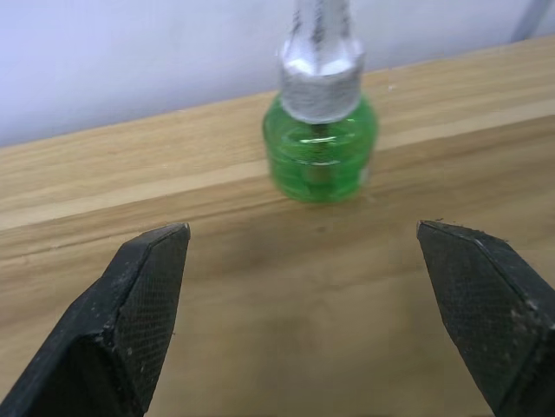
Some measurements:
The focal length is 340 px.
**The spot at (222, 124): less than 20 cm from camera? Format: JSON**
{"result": true}

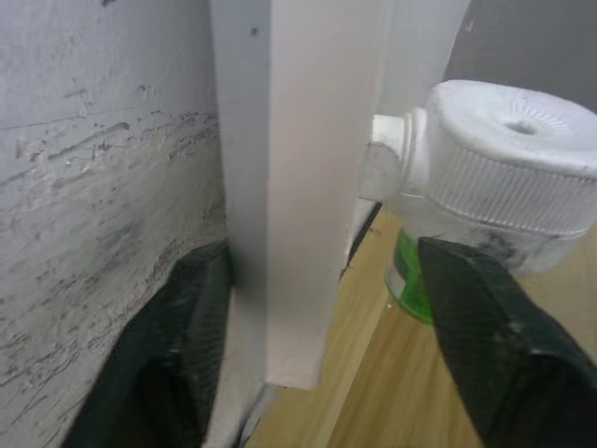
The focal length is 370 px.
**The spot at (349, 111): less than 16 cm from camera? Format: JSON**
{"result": true}

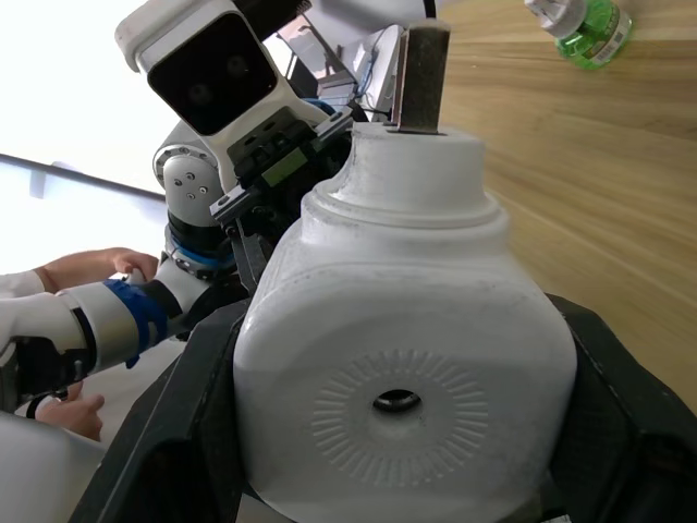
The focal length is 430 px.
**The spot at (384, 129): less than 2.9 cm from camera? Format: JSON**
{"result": false}

